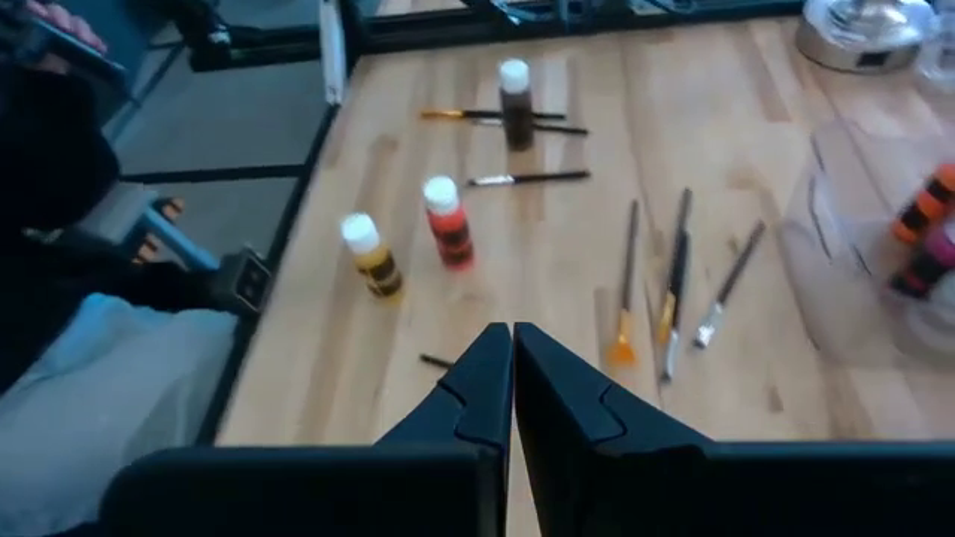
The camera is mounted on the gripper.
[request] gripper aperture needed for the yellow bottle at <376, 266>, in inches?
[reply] 1.2 in.
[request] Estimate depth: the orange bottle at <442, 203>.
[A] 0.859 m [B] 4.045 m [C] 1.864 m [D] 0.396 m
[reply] D
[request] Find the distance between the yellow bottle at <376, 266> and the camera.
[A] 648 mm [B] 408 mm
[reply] B
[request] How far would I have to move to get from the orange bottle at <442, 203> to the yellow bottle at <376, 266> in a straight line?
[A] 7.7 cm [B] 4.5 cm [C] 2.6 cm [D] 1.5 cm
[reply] A
